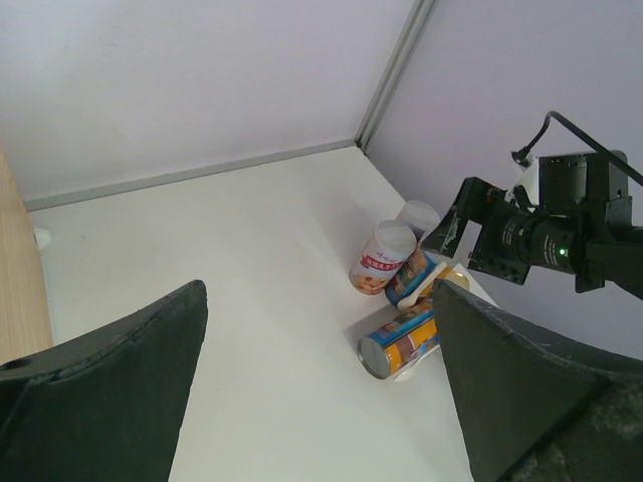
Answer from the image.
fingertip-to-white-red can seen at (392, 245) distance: 0.436 m
